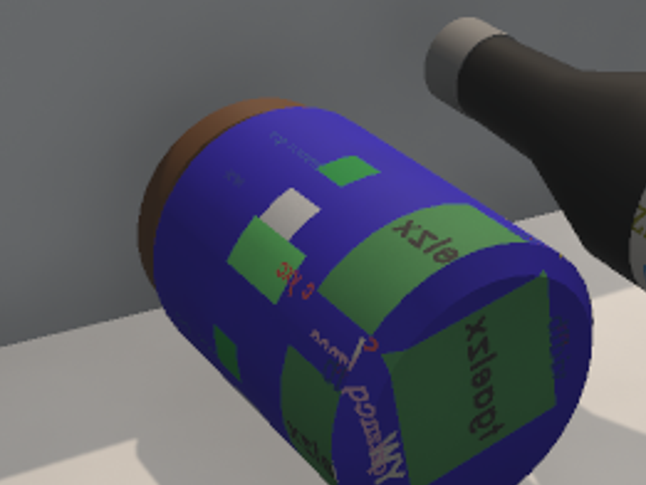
Depth to the jar seen at (367, 308), please. Report lengths in centimeters. No need to be exact. -> About 28 centimeters
How far is the spot at (18, 216) from me, looking through this camera in centimeters? No need to be exact. -> About 38 centimeters
Estimate how far from the lens the spot at (570, 449) is. Report lengths in centimeters. No need to be exact. -> About 35 centimeters
